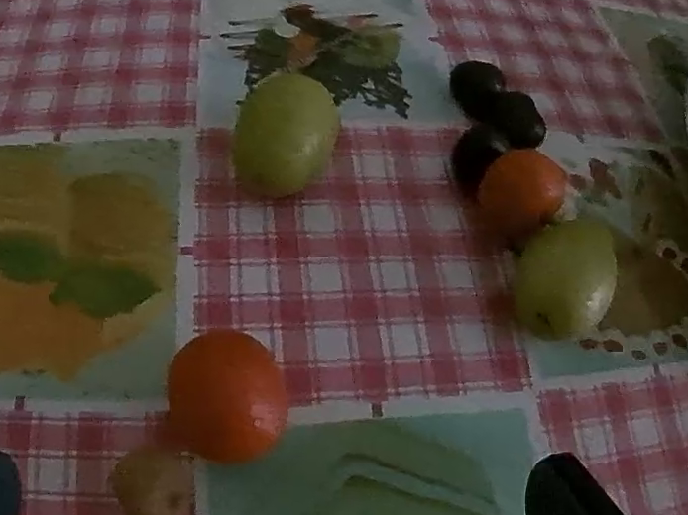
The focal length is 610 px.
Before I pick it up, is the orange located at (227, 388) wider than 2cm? Yes.
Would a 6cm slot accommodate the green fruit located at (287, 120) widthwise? Yes.
